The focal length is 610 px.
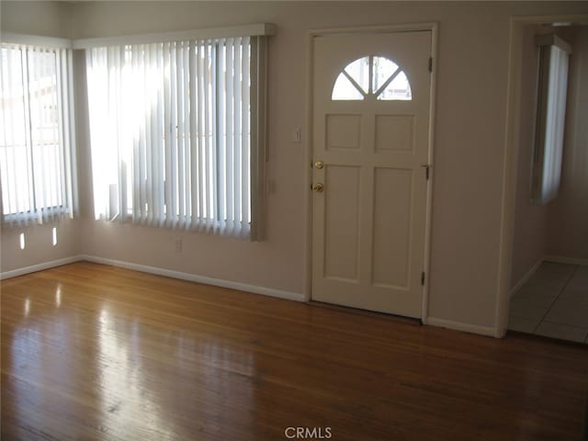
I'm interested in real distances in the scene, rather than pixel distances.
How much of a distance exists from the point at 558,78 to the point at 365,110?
234 centimetres

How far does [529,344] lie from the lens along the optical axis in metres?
4.05

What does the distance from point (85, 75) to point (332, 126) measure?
2626 millimetres

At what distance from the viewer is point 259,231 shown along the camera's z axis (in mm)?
4945

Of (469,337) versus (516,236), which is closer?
(469,337)

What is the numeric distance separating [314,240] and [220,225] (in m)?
0.85

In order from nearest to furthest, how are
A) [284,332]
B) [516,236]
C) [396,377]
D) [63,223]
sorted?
[396,377]
[284,332]
[516,236]
[63,223]

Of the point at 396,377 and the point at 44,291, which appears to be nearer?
the point at 396,377

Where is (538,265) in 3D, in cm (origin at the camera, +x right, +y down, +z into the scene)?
(245, 45, 613)

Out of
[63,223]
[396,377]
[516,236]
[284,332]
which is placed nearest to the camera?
[396,377]

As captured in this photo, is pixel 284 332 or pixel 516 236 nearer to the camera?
pixel 284 332

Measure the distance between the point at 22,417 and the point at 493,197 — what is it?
3.07 metres

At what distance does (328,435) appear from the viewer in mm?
2885

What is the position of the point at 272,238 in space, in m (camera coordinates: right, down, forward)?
(-0.17, 0.14, 4.95)

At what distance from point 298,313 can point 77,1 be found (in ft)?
11.5

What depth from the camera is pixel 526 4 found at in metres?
3.81

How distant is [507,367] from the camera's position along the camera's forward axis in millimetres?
3674

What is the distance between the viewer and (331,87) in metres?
4.52

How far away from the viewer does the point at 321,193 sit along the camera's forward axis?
15.3 ft

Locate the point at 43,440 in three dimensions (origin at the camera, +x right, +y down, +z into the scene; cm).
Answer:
(-115, 101, 281)

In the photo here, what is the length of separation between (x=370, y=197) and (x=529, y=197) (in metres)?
1.74

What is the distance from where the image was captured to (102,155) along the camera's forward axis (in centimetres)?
573

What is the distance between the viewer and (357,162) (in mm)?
4488
